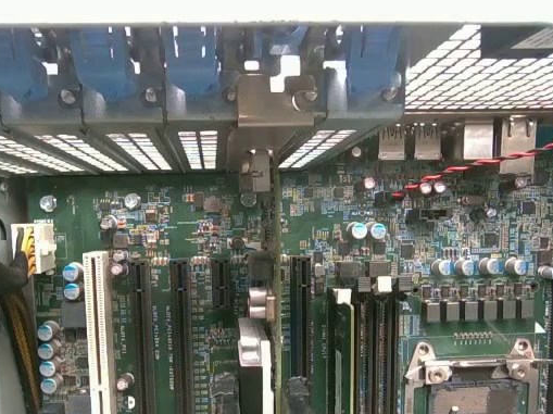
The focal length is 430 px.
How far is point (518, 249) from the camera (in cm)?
22.9
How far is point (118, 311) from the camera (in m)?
0.22
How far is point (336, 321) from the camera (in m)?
0.21
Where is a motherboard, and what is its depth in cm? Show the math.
Pixel: (404, 303)
Endpoints: (39, 353), (552, 300)
Size in the image = √((552 - 39)² + (353 - 300)²) = 516 px
Real size ≈ 27.4 cm
Distance = focal length · real size / size in the image = 430 · 27.4 / 516 = 22.8 cm
